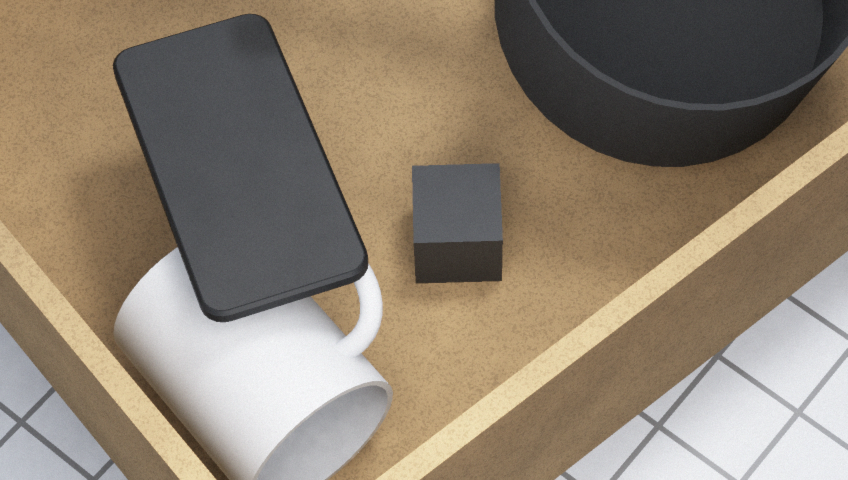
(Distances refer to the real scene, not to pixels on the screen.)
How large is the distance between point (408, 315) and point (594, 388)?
130 mm

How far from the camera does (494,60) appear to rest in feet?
3.886

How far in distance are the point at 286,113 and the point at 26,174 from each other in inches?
6.56

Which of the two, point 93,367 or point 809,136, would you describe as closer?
point 93,367

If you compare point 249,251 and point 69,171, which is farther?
point 69,171

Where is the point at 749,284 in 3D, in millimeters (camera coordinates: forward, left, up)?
(1064, -148, -20)

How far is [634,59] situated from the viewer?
1.135 metres

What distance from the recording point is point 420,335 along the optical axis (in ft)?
3.651

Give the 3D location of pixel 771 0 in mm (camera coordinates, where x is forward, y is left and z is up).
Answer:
(1148, -170, 117)

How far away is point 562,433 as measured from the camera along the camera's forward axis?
3.403ft

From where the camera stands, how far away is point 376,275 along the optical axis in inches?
44.42

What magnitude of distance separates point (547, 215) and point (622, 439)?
0.399ft

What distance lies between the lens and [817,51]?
1.143m

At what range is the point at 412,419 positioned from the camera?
1.093m

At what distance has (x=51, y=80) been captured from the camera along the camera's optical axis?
1.184 m

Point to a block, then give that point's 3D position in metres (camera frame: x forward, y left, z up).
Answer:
(457, 223), at (1.094, -0.016, 0.008)

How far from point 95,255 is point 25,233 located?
0.122 ft

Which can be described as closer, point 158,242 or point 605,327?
point 605,327
